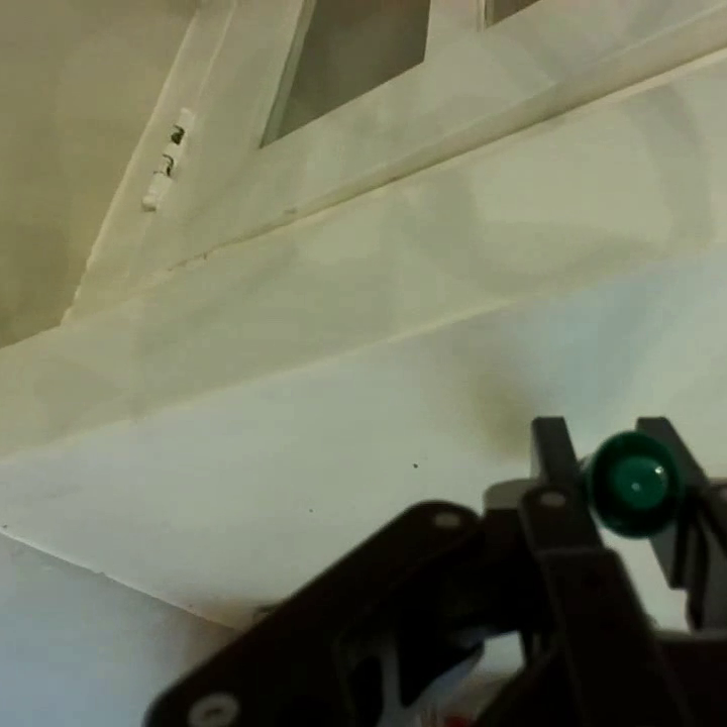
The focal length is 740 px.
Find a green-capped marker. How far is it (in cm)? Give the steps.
Location: (632, 471)
Edges: (611, 438), (657, 531)
Apparent size = √((657 - 611)² + (531 - 438)²) = 104 px
Real size ≈ 2.0 cm
Distance = focal length · real size / apparent size = 740 · 2.0 / 104 = 14.2 cm
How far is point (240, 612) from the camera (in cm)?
37.7
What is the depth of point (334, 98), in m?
0.349
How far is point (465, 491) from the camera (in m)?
0.264
